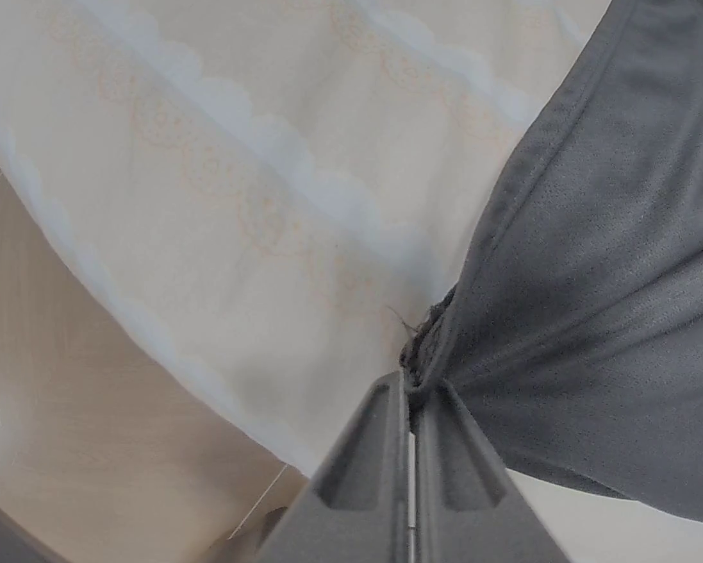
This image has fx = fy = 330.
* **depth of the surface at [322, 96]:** 10.5 cm
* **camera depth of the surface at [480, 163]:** 10.7 cm
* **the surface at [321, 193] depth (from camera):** 10.3 cm
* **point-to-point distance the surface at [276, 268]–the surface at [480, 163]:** 7.8 cm
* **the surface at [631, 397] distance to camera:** 10.2 cm
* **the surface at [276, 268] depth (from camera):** 10.2 cm
